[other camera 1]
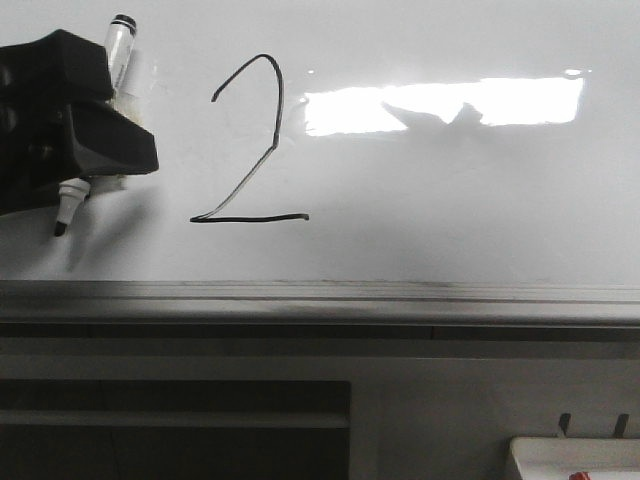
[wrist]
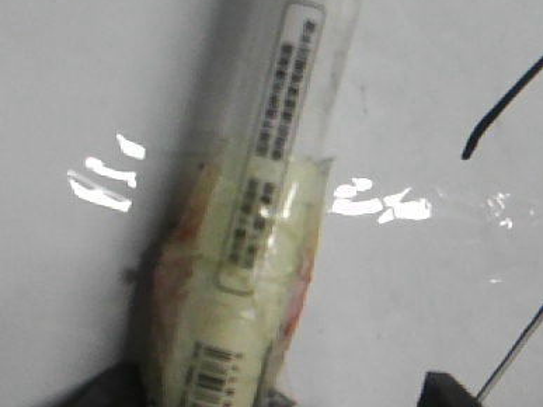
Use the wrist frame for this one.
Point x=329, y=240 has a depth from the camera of 0.142 metres.
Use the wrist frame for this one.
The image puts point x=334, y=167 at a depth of 0.140 metres.
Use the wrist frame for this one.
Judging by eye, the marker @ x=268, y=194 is 0.104 metres from the camera.
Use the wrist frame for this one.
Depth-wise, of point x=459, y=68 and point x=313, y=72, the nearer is point x=313, y=72.
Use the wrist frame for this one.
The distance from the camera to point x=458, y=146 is 0.152 metres.
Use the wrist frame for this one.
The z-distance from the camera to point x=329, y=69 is 0.115 metres.
